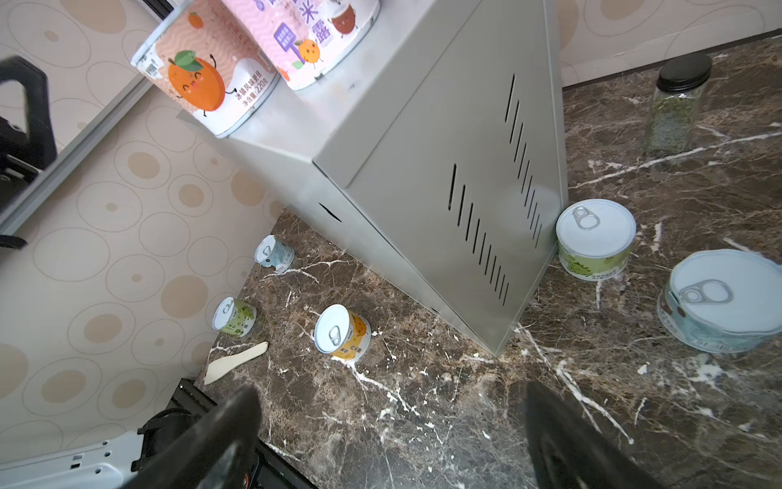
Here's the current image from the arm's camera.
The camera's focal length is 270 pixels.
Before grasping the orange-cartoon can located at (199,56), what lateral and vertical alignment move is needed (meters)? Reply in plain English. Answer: Centering the claw on the orange-cartoon can located at (199,56) means moving it 0.120 m to the left and 0.108 m up.
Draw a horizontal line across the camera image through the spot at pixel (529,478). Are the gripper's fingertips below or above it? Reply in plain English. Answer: In the camera image, the gripper's fingertips are above the spot at pixel (529,478).
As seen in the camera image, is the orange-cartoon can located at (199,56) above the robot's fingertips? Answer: Yes.
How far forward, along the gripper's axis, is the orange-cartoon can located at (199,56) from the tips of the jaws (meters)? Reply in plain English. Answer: Projected onto the approach axis, the distance from the fingertips to the orange-cartoon can located at (199,56) comes to 0.145 m.
